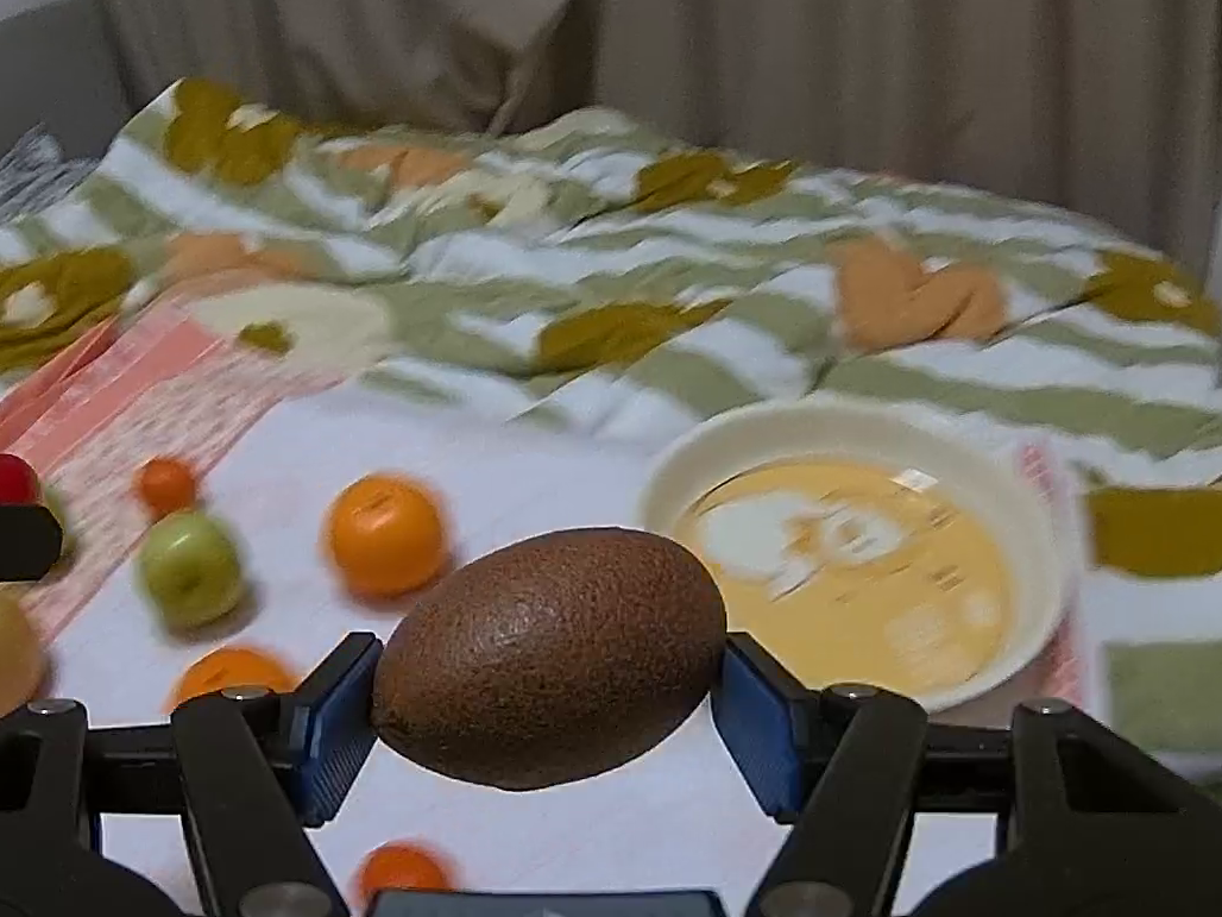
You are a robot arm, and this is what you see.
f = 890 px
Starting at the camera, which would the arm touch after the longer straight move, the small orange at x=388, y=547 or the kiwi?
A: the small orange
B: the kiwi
A
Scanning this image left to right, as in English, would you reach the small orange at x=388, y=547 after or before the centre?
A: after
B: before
B
